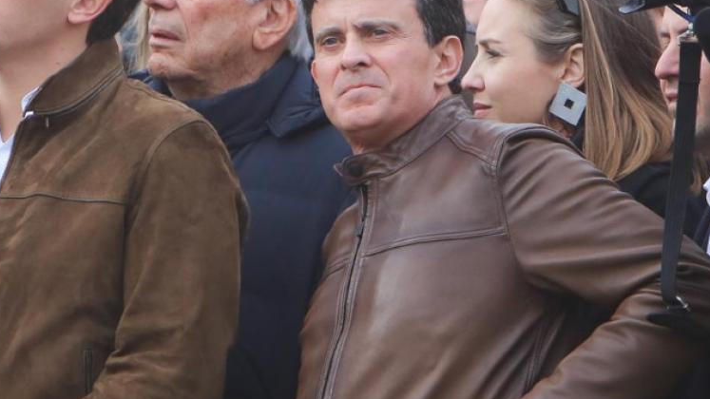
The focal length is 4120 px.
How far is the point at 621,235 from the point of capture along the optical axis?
25.5 feet

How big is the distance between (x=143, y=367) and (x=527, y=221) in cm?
78

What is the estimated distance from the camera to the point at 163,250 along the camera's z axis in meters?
7.93

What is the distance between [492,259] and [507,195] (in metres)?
0.15

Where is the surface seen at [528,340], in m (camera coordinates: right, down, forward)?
(0.33, 0.27, 7.90)

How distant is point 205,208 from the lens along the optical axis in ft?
26.4

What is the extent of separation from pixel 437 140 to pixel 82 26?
3.10ft

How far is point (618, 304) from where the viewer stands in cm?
775

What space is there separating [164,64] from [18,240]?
5.63ft

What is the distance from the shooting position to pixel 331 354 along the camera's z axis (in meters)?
7.99

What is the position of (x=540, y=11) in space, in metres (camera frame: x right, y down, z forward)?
(0.43, -0.43, 9.52)

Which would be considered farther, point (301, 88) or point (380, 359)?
point (301, 88)

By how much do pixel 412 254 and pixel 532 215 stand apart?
10.7 inches

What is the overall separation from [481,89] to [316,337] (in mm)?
1619

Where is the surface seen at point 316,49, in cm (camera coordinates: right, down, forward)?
(-8, -31, 867)

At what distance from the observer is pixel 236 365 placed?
8.75 meters

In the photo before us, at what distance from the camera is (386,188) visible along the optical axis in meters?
8.22

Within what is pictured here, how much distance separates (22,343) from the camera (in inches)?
311

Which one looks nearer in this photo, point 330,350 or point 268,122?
point 330,350

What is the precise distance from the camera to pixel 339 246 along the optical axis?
27.5 ft

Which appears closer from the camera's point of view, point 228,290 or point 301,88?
point 228,290
